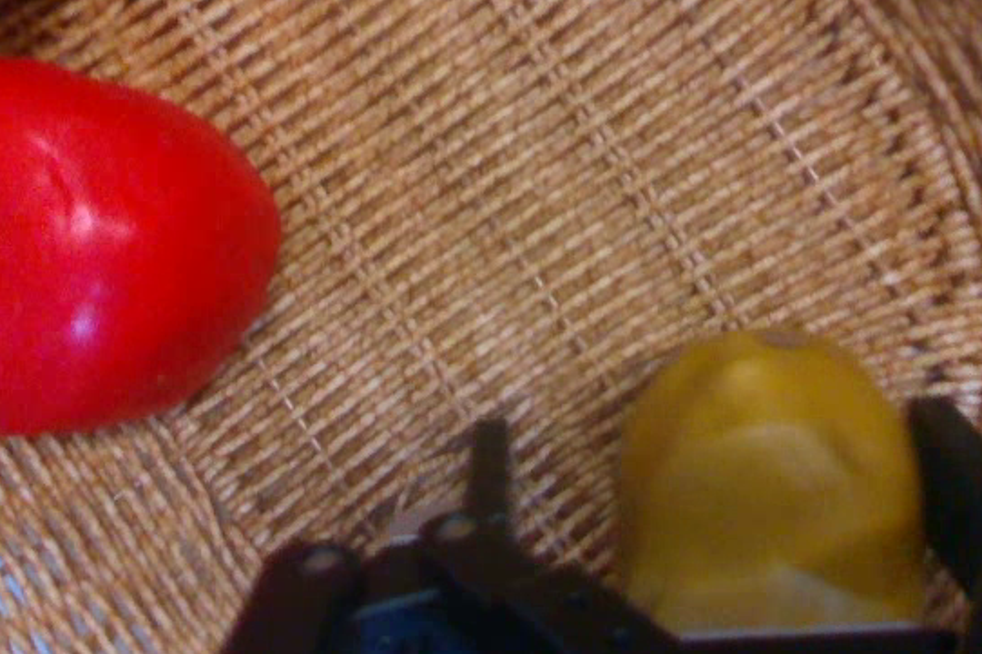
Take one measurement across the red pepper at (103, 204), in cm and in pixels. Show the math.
Actual span ≈ 6.1 cm
Edges: (103, 82), (103, 424)
Span in the image = 424 − 82 = 342 px
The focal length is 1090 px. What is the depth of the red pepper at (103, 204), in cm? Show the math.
Distance from the camera = focal length × actual span / span in the image = 1090 × 6.1 / 342 = 19.4 cm
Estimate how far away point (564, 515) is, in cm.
22.7
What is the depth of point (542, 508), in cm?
22.7
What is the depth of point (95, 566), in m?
0.24
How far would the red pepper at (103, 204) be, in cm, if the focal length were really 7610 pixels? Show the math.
Distance from the camera = focal length × actual span / span in the image = 7610 × 6.1 / 342 = 135.7 cm
